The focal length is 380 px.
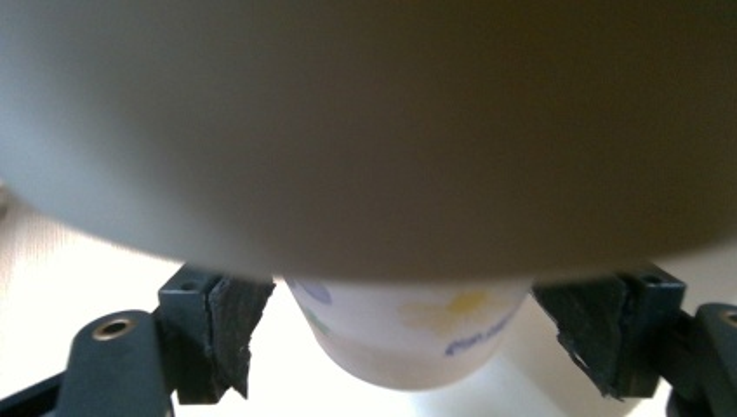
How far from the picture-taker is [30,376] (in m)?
0.205

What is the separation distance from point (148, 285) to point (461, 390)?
197 millimetres

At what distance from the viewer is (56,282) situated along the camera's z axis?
246 mm

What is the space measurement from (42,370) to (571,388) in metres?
0.277

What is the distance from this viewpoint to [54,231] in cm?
28.4

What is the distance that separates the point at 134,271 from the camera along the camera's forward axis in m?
0.248

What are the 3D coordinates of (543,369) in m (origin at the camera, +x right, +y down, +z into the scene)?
(0.087, 0.080, 0.186)

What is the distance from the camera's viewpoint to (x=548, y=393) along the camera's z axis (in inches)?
7.03

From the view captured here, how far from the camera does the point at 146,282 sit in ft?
0.791

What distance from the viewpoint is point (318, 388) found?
18.5cm

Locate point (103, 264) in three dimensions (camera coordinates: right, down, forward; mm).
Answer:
(-179, 39, 254)

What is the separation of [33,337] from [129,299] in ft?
0.174

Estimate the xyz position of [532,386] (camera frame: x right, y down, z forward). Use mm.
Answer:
(79, 86, 181)

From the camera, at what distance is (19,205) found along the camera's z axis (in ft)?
1.014

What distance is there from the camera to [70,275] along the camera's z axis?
0.249 m
